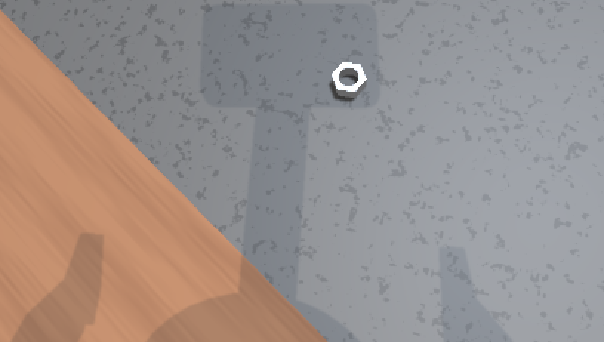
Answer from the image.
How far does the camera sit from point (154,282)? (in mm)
209 mm
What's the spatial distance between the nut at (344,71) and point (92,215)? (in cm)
9.0 cm
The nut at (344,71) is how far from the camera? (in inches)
8.7 in
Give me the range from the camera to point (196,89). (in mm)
228 mm
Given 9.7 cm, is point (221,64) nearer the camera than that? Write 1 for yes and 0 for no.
0
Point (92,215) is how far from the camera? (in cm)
21.8 cm
